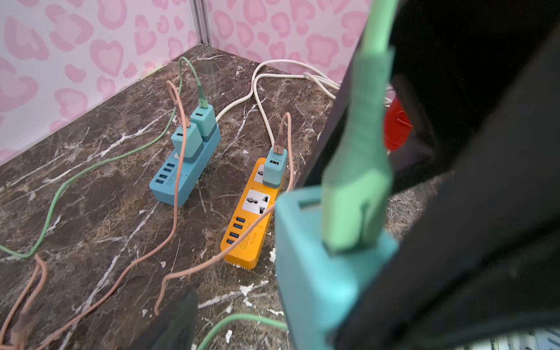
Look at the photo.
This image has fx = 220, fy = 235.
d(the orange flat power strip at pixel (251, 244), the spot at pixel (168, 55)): 23.1 inches
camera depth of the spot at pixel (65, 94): 16.8 inches
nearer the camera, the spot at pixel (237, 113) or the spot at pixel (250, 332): The spot at pixel (250, 332)
